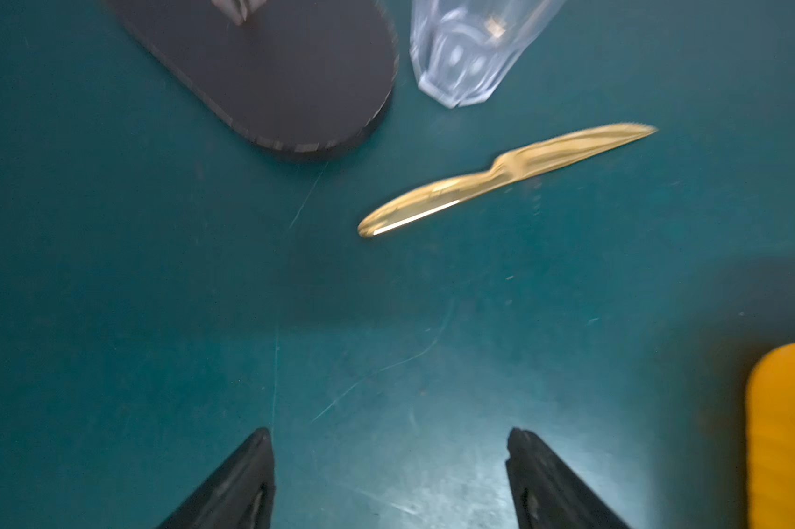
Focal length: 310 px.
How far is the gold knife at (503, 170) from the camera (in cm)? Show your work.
Physical size ≈ 20.6 cm
Opposite edges: (359, 223), (634, 123)
Size in pixels = sqrt((634 - 359)^2 + (223 - 123)^2) = 293 px
Depth = focal length * physical size / size in pixels = 310 * 20.6 / 293 = 21.8 cm
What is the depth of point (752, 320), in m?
0.213
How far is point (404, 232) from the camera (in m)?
0.200
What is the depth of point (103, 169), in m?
0.188
